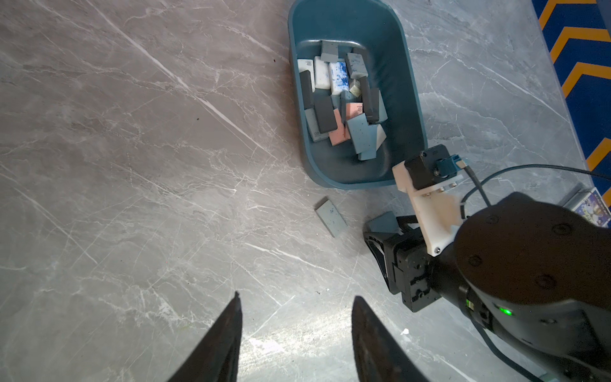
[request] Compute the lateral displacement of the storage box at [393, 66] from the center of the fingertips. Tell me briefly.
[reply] 139 millimeters right, approximately.
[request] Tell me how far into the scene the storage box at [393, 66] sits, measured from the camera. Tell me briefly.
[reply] Somewhere near 314 millimeters.
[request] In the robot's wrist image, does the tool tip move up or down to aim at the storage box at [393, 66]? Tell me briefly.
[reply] Up, toward the storage box at [393, 66].
